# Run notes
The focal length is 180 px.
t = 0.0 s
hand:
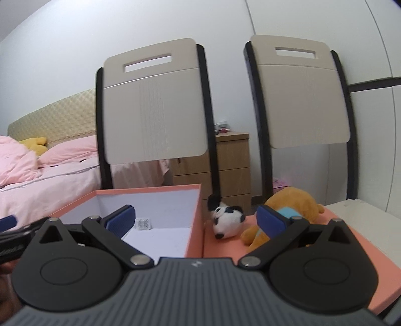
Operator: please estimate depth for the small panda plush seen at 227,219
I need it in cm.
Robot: 31.2 cm
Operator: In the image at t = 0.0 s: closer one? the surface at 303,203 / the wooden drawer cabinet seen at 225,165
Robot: the surface at 303,203
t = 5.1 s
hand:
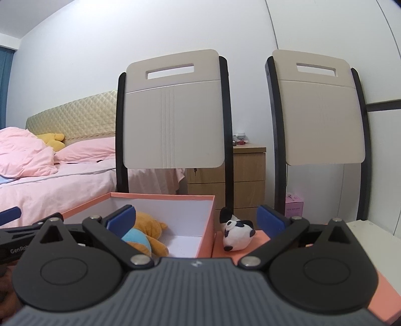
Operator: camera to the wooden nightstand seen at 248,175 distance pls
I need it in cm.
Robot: 88.3 cm
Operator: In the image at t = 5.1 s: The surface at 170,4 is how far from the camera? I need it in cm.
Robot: 119.9 cm
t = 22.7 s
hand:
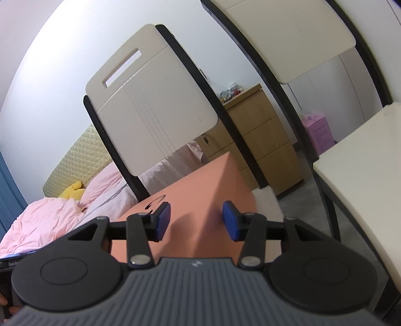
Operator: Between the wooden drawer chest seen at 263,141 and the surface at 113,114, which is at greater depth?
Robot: the wooden drawer chest seen at 263,141
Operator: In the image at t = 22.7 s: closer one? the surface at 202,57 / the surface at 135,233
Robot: the surface at 135,233
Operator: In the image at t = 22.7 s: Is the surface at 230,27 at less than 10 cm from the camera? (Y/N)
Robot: N
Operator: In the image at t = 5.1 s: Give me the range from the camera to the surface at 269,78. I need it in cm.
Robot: 43.2 cm
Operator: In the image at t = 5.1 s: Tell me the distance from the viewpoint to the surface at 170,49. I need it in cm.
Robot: 124.5 cm
